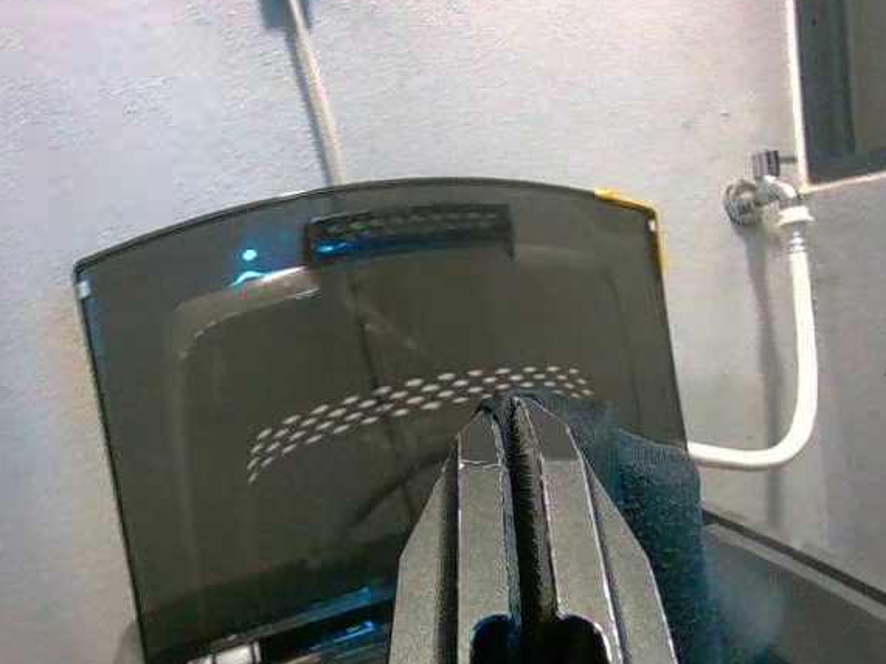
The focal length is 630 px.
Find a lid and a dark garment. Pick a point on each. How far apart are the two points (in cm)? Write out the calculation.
Lid: pixel (298, 349), depth ≈ 42.2 cm
Dark garment: pixel (649, 480), depth ≈ 10.3 cm
Offset across the image ≈ 12.5 cm
Depth offset = 42.2 − 10.3 = 31.9 cm
Total distance = √(offset across the image² + depth offset²) = √(12.5² + 31.9²) = 34.3 cm
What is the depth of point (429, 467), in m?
0.466
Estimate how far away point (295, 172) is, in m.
0.572
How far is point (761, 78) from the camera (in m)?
0.781
